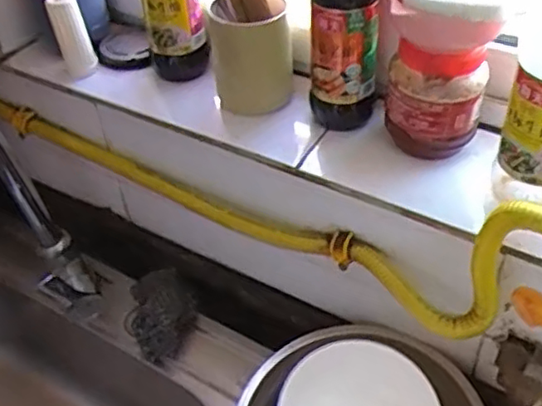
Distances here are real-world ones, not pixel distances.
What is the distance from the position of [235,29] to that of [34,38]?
288mm

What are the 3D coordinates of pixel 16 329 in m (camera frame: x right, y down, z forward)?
(-0.347, 0.170, 0.908)

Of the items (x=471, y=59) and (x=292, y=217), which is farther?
(x=292, y=217)

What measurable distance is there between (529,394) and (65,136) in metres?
0.55

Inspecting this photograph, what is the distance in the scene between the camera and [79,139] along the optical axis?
0.73 m

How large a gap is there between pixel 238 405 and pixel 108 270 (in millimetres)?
272

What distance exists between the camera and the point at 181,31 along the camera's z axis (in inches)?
25.48

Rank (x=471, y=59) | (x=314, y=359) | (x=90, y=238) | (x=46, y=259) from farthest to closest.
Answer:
1. (x=90, y=238)
2. (x=46, y=259)
3. (x=314, y=359)
4. (x=471, y=59)

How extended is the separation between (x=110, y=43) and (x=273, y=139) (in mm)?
218

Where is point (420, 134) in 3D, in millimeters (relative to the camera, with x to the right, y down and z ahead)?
(131, -60, 553)

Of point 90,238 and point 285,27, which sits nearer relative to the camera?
point 285,27

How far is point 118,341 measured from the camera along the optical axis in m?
0.80

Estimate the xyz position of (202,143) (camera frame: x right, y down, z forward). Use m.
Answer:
(-0.068, -0.059, 0.633)

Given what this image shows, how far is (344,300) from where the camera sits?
81.4 cm

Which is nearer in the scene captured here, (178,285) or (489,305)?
(489,305)

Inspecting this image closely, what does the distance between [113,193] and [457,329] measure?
449 mm

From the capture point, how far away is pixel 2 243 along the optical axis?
896mm

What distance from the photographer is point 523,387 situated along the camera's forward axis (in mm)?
552

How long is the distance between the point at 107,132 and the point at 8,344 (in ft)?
1.24

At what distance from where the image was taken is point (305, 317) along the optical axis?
0.74 metres

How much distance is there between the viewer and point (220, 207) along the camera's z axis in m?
0.68

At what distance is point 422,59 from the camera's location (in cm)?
51.0

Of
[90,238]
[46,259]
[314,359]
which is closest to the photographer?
[314,359]
